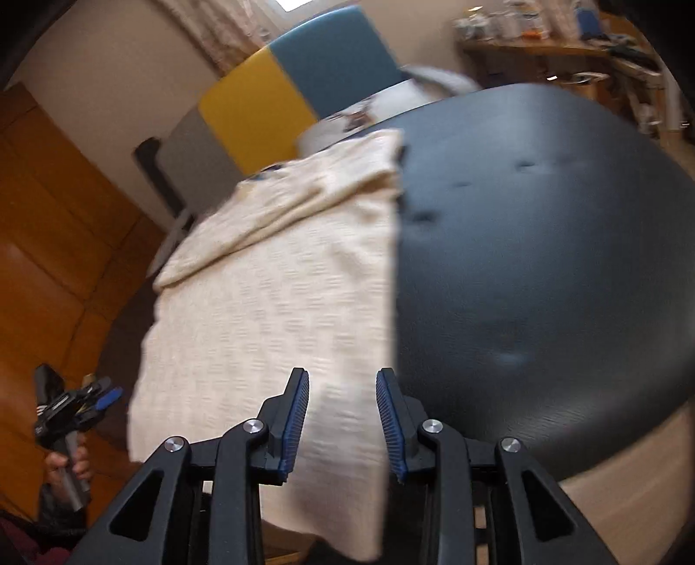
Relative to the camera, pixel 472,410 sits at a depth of 4.7 inches.
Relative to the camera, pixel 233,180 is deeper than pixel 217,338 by 29.5 inches.
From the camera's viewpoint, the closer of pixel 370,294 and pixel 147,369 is pixel 370,294.
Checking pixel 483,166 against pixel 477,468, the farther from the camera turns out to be pixel 483,166.
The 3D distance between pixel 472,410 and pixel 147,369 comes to 17.6 inches.
